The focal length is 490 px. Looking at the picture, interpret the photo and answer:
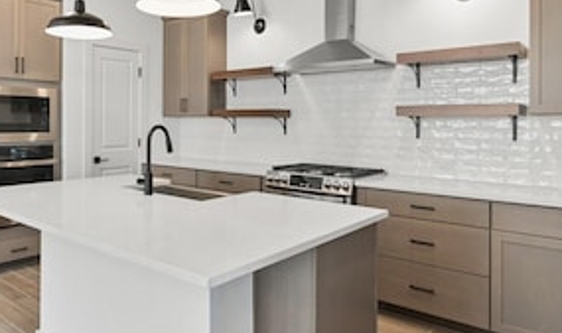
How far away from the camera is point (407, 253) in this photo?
3381 millimetres

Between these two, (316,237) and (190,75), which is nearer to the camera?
(316,237)

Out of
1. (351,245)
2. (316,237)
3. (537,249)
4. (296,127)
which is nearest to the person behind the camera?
(316,237)

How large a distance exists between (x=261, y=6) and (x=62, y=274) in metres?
3.29

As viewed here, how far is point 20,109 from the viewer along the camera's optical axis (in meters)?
3.95

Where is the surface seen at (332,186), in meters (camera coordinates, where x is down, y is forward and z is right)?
(0.13, 3.60, 0.32)

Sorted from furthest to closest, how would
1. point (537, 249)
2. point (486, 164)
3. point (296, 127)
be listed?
point (296, 127) > point (486, 164) > point (537, 249)

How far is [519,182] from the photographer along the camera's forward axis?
3608mm

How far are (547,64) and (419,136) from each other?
1020 millimetres

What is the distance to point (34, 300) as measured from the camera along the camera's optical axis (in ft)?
11.0

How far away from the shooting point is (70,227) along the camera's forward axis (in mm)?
1739

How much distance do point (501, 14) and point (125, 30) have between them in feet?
10.9

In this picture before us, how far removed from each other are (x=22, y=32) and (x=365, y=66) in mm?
2908

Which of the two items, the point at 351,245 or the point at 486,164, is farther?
the point at 486,164

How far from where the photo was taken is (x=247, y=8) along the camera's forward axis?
4586mm

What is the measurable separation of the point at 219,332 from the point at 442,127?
8.47 feet

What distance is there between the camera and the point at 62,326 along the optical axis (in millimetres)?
2520

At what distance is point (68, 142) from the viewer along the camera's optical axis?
4.31 m

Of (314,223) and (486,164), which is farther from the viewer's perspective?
(486,164)

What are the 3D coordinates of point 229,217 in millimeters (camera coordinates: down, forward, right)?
(211, 2081, -236)

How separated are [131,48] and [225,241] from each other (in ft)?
12.3

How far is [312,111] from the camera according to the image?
4.49m

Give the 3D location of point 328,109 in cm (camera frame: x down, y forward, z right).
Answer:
(-52, 439, 37)
